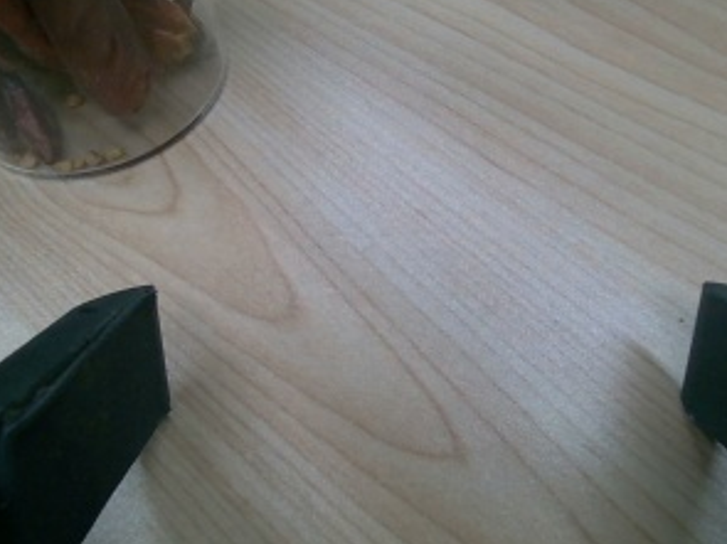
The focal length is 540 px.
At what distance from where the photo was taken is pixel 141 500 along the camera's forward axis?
8.9cm

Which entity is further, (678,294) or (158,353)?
(678,294)

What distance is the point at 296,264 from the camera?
0.108 meters

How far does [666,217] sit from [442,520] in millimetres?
77

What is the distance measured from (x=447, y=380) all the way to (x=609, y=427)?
2.9cm

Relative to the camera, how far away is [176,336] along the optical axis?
10.2cm

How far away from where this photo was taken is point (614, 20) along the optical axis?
138 millimetres

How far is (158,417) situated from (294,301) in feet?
0.104

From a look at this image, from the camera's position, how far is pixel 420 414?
0.094m

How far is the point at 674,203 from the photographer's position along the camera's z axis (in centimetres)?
11.3

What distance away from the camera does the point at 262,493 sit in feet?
0.293

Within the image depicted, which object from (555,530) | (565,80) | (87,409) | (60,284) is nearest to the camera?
(87,409)

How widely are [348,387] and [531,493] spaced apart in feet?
0.116

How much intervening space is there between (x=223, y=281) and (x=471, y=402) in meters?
0.053

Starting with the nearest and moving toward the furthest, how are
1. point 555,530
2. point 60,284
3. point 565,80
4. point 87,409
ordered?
point 87,409 < point 555,530 < point 60,284 < point 565,80

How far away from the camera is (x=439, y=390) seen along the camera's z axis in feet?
0.316

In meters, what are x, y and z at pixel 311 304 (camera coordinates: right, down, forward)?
(-0.010, 0.006, 0.104)

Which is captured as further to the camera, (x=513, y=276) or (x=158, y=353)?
(x=513, y=276)

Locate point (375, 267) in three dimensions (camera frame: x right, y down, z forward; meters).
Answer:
(0.003, -0.001, 0.107)

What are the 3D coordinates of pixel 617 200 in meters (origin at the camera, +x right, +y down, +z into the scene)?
(0.054, -0.015, 0.113)

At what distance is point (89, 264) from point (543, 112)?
10.5cm

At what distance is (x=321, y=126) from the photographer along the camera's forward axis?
123 millimetres
